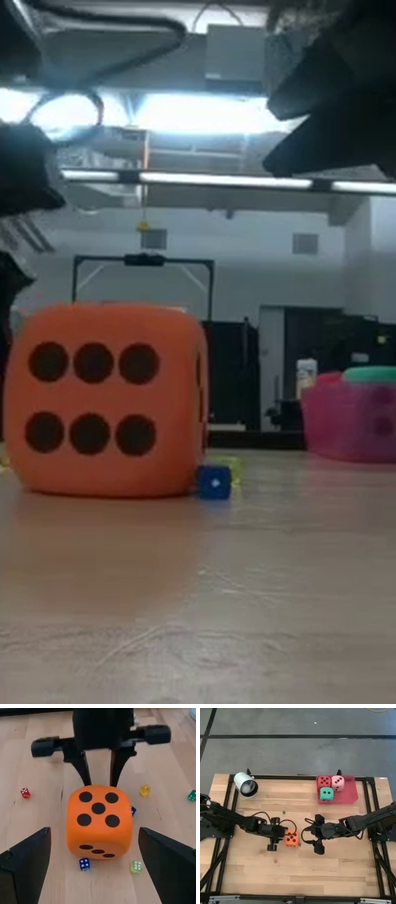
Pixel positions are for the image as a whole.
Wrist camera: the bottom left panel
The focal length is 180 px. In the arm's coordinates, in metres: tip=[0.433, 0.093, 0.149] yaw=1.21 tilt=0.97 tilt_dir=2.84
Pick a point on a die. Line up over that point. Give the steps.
Die: at (98, 822)
Spot straight below the gripper: (97, 886)
Error right in the image ≈ 0.005 m
Error up in the image ≈ 0.050 m
Image right, in the arm's axes = (cos(yaw), sin(yaw)) = (cos(1.21), sin(1.21)) = (0.353, 0.936)
Image up, in the arm's axes = (-sin(yaw), cos(yaw)) = (-0.936, 0.353)
Move = error right × image right + error up × image up = 0.005 × (0.353, 0.936) + 0.050 × (-0.936, 0.353) = (-0.045, 0.022) m
New position = tip + move = (0.433, 0.093) + (-0.045, 0.022) = (0.388, 0.115) m
Distance to move = √((-0.045)² + 0.022²) = 0.050 m
Lined up to begin with (within 0.02 m)? 0.050 ≥ 0.02, so no
